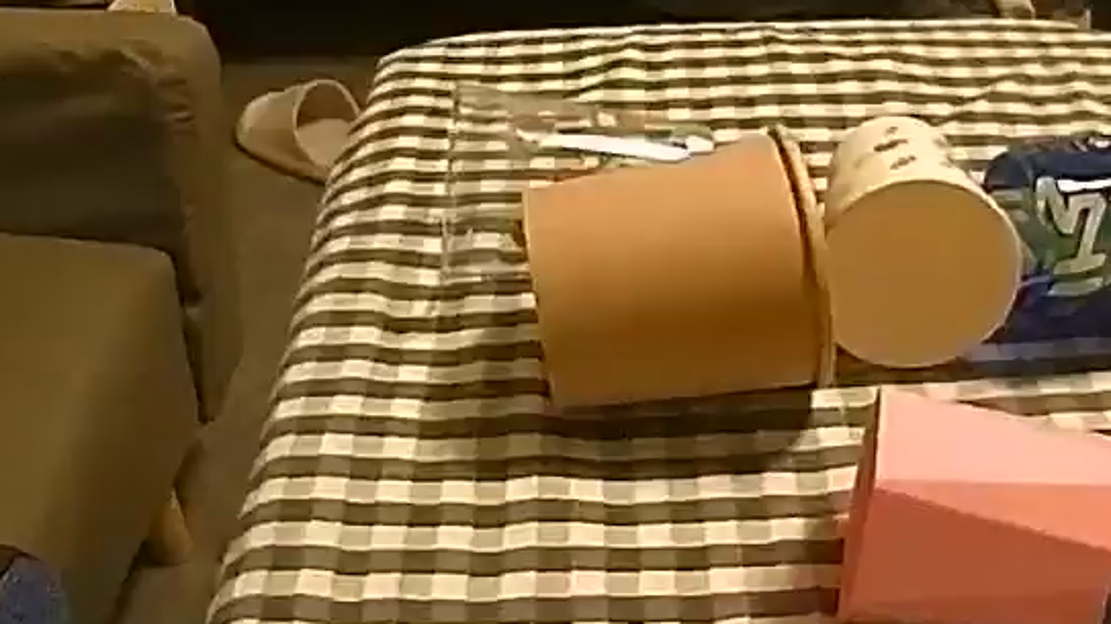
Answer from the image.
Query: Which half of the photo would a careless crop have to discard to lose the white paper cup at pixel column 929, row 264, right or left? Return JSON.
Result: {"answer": "right"}
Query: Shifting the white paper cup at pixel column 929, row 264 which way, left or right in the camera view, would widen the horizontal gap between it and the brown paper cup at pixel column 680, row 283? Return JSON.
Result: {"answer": "right"}
